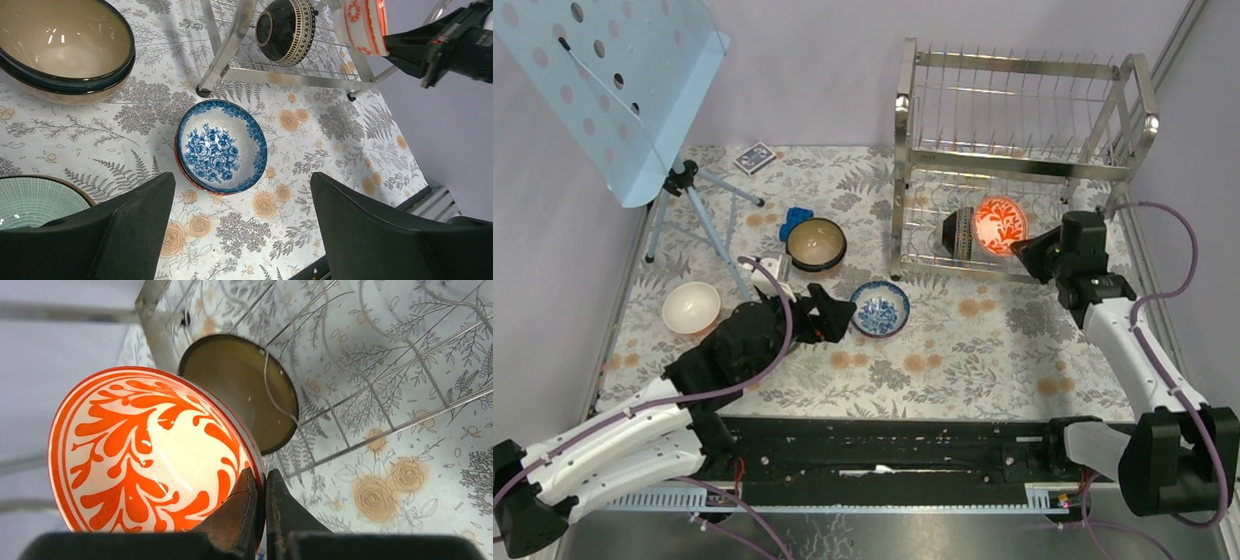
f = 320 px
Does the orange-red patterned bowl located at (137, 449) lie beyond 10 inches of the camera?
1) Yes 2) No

2

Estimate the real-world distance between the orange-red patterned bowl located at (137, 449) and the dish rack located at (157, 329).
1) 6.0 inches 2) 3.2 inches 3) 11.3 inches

3

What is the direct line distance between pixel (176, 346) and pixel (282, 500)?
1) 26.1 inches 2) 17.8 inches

2

